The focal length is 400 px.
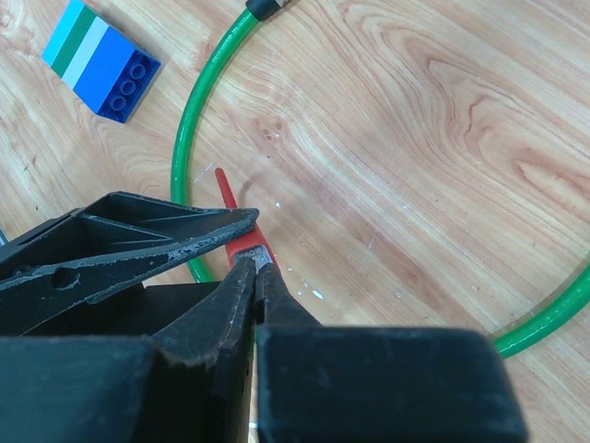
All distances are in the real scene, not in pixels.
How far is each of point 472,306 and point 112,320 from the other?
20.4 cm

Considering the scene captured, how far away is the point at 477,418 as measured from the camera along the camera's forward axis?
1.19 inches

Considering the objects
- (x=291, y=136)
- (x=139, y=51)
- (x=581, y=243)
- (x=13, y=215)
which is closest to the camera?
(x=581, y=243)

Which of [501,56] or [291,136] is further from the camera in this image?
[291,136]

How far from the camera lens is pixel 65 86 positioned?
37.8 cm

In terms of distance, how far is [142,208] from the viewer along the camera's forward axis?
0.190 m

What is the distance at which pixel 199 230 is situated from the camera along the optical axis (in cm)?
17.2

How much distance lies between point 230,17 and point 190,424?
1.059 feet

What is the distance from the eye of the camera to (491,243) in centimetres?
24.1

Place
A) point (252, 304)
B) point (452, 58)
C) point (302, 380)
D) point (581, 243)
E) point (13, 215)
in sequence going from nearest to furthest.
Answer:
point (302, 380)
point (252, 304)
point (581, 243)
point (452, 58)
point (13, 215)

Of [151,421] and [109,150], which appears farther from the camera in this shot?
[109,150]

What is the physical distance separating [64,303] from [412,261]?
0.197m

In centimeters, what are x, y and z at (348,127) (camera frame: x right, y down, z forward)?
(3.6, -6.5, 27.5)

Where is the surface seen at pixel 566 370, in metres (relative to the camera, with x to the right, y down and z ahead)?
(0.150, 0.082, 0.226)

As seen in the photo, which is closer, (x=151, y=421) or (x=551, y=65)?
(x=151, y=421)

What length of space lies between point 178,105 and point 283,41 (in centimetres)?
10.2

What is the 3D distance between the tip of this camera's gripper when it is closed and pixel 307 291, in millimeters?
138

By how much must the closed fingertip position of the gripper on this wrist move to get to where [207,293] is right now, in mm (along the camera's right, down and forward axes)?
(-30, 19, 48)

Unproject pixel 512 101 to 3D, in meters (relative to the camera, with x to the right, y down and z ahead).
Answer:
(0.128, -0.071, 0.240)

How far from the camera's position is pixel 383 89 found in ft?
0.876

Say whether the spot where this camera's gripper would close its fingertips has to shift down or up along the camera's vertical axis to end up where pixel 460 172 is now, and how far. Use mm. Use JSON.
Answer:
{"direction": "up", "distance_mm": 48}

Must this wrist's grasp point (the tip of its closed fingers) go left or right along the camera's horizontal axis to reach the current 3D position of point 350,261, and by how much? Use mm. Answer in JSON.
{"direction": "right", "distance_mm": 51}

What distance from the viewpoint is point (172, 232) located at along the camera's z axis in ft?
0.581

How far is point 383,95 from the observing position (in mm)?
267

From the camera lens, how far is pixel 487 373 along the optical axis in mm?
33

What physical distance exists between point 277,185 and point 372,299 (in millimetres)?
105
